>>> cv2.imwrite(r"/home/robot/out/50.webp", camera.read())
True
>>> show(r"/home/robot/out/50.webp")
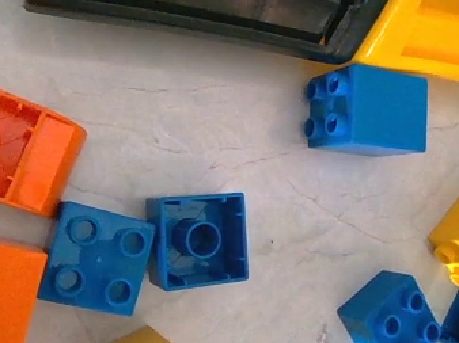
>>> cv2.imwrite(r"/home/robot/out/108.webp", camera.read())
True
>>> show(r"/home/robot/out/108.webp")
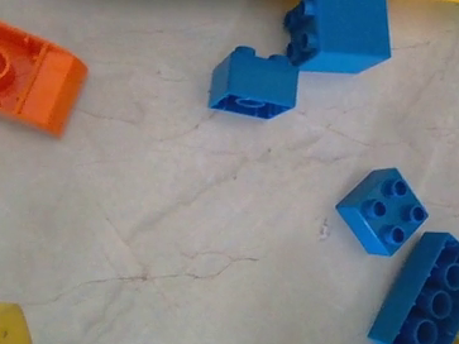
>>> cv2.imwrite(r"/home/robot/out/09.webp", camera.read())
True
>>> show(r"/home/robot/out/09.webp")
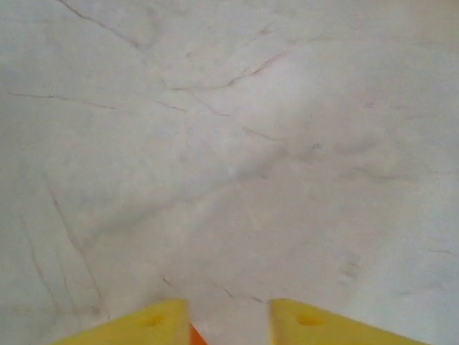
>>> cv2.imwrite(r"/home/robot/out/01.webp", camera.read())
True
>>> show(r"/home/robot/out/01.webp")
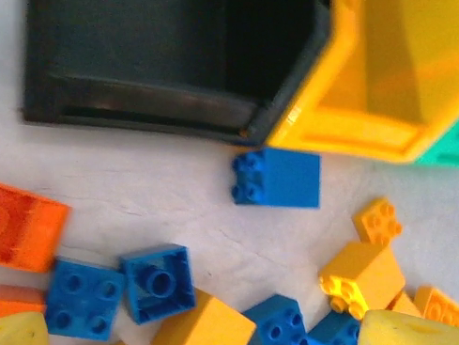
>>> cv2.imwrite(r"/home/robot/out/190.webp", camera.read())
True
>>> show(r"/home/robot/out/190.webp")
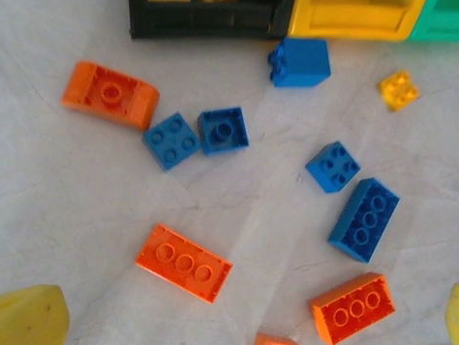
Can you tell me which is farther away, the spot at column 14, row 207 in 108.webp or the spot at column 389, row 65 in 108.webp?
The spot at column 389, row 65 in 108.webp.

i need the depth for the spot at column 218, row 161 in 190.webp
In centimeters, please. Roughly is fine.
30 centimetres.

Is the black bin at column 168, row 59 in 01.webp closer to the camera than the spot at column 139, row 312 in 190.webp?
Yes.

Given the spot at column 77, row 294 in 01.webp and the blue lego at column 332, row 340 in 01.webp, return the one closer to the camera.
The spot at column 77, row 294 in 01.webp.

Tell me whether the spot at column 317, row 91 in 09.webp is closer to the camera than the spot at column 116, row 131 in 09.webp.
No.

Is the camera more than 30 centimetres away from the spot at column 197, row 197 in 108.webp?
No.

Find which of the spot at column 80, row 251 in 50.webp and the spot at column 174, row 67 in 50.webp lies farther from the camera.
The spot at column 174, row 67 in 50.webp.

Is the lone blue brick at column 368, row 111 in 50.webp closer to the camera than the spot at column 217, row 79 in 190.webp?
Yes.

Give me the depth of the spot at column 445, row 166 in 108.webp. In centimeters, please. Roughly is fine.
27 centimetres.

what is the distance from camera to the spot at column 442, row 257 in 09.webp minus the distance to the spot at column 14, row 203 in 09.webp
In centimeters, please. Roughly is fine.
9 centimetres.

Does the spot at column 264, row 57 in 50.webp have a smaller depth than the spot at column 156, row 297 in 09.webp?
No.

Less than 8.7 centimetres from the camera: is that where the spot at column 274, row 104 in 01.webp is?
No.

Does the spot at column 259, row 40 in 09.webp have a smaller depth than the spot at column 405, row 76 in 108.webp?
Yes.

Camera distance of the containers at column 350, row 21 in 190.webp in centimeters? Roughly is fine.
30 centimetres.

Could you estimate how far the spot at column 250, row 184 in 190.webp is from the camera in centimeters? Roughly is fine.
31 centimetres.

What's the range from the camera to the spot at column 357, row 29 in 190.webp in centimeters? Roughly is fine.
31 centimetres.

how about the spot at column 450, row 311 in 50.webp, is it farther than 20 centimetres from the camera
Yes.

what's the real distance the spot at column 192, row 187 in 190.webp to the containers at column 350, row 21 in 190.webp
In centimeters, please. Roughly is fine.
19 centimetres.

